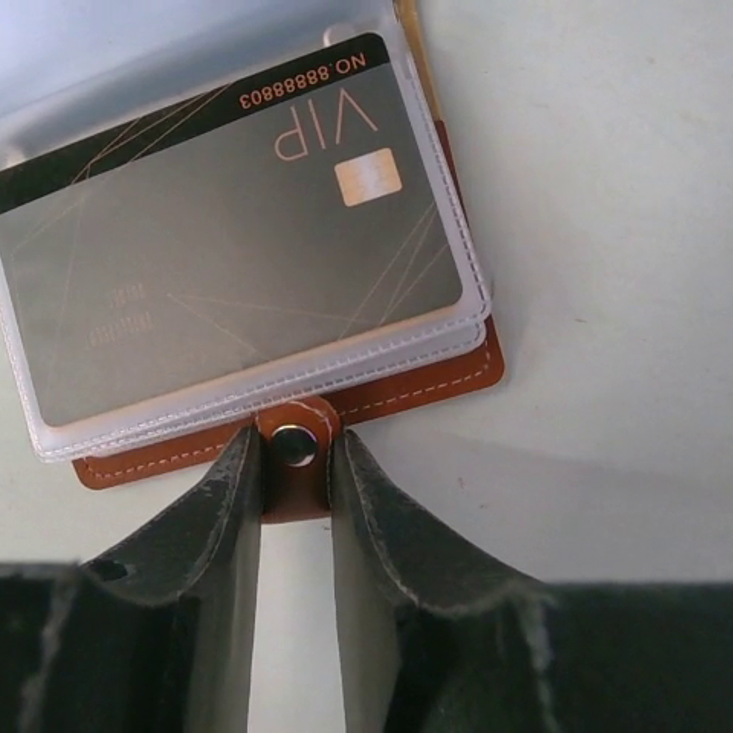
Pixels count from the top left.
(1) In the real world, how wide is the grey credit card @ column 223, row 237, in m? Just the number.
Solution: 0.052
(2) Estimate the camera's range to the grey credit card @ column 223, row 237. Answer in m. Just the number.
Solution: 0.126
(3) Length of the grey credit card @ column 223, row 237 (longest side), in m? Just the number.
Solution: 0.084
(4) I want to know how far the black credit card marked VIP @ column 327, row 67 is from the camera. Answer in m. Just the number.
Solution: 0.122
